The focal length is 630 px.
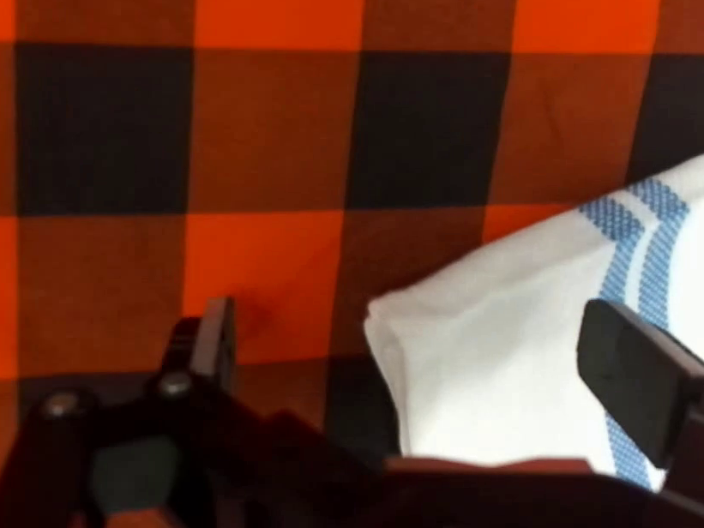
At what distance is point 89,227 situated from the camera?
146mm

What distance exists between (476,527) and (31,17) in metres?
0.134

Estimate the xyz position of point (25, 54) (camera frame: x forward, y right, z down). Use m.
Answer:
(0.134, -0.073, -0.047)

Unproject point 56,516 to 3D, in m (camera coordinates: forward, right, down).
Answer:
(0.081, -0.039, 0.034)

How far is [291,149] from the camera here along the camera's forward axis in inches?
6.10

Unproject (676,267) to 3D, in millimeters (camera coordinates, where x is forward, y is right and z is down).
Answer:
(189, 91, 1)

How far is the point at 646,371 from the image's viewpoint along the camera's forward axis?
0.462 ft

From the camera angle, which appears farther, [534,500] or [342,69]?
[342,69]

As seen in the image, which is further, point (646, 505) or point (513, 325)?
point (513, 325)

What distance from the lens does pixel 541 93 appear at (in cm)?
16.9

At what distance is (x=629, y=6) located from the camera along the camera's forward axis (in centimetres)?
17.0

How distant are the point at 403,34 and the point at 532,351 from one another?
9.2cm

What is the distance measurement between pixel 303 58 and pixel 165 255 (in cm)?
5.9

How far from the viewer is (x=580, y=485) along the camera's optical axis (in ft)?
0.324

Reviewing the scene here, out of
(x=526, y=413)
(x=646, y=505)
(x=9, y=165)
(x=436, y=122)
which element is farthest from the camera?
(x=526, y=413)

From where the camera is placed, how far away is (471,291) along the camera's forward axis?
0.169 metres

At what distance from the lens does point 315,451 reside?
9.1 cm

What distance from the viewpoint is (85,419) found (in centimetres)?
10.0

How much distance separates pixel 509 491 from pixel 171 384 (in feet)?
0.192

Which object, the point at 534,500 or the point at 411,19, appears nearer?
the point at 534,500

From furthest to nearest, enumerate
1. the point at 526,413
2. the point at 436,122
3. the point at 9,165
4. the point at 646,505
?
the point at 526,413 → the point at 436,122 → the point at 9,165 → the point at 646,505

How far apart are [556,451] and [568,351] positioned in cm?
3.1

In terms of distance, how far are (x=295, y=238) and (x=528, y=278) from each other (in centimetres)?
6.3
